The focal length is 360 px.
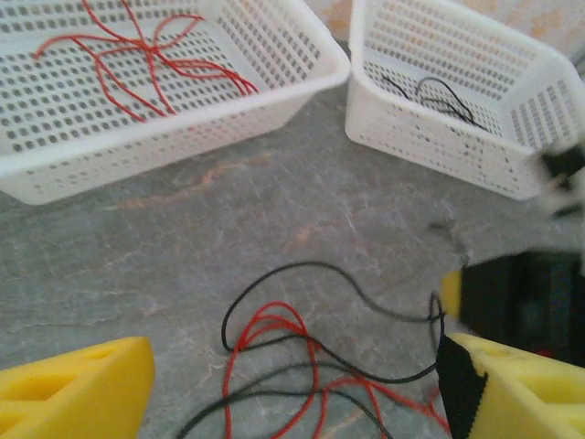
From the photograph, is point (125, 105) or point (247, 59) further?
point (247, 59)

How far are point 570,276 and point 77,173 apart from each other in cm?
31.1

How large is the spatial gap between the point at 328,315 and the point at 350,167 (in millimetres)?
187

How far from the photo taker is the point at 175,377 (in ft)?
0.897

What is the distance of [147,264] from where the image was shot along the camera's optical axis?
308 millimetres

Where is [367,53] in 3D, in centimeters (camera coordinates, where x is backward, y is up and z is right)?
(-54.9, 25.6, 12.3)

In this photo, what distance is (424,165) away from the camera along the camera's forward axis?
1.525 ft

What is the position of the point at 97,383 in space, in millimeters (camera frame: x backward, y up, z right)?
(-70, -32, -38)

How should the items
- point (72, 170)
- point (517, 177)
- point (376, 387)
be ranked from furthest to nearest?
point (517, 177), point (376, 387), point (72, 170)

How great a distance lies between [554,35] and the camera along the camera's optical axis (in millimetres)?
627

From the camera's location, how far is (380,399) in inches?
12.31

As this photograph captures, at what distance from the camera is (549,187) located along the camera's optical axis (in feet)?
0.632

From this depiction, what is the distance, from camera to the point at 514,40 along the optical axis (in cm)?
52.5

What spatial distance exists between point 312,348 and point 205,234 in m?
0.142

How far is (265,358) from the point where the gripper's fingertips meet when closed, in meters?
0.223

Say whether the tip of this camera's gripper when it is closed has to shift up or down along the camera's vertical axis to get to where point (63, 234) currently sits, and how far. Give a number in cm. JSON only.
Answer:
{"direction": "up", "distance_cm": 2.3}

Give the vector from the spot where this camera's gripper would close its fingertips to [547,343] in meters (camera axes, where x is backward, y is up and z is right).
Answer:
(-0.070, -0.022, 0.118)

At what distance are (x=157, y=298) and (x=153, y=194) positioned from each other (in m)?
0.102

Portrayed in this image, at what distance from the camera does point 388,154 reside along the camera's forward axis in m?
0.467

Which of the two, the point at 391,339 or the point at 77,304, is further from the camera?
the point at 391,339

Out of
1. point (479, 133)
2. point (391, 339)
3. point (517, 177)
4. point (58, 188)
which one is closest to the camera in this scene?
point (58, 188)

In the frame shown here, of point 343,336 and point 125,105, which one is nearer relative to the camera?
point 343,336

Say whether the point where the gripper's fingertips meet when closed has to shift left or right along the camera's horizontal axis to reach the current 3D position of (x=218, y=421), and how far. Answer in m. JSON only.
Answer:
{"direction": "left", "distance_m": 0.054}

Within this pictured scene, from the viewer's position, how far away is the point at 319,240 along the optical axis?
1.221 feet

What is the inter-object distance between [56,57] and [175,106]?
0.431ft

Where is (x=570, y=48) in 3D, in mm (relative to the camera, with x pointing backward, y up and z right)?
(-659, 316, 522)

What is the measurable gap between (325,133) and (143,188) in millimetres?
229
